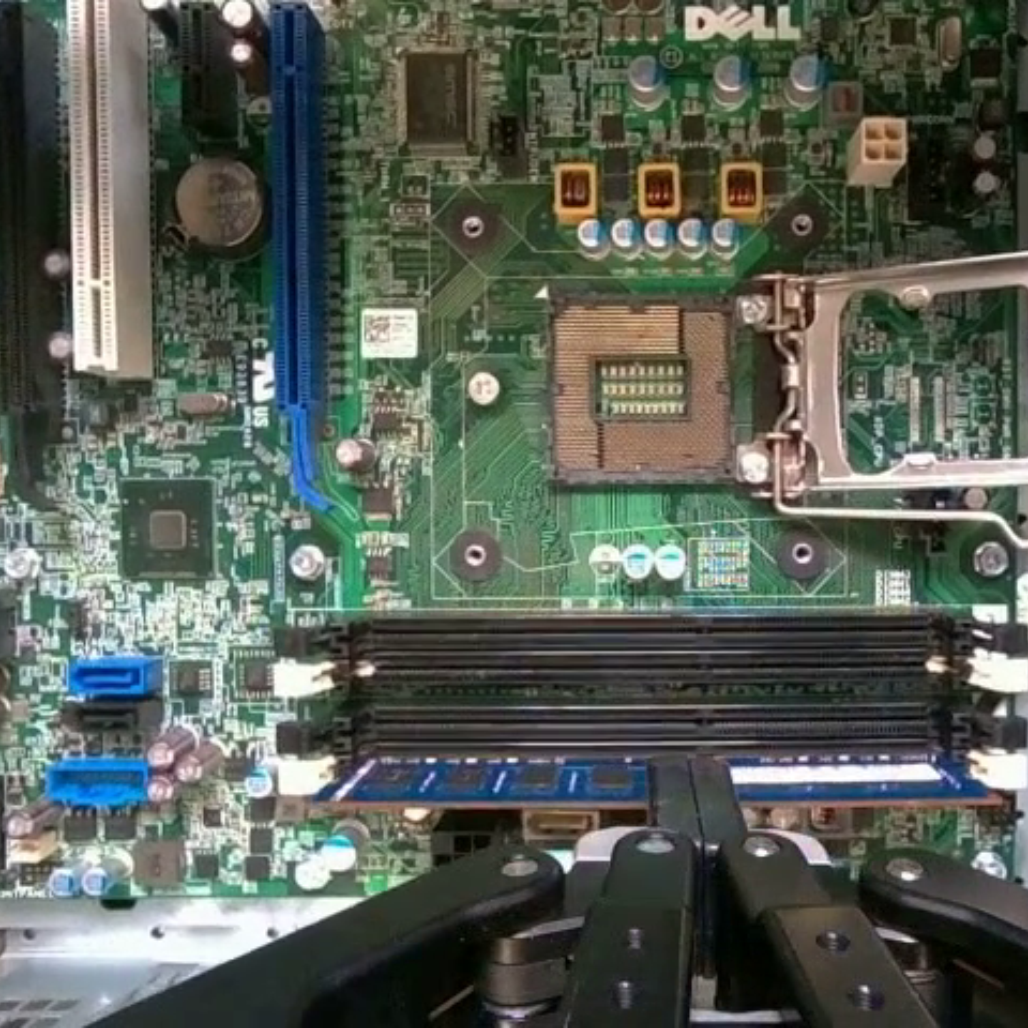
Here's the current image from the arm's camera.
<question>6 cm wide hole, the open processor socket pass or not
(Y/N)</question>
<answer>Y</answer>
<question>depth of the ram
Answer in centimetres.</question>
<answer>17.9 cm</answer>
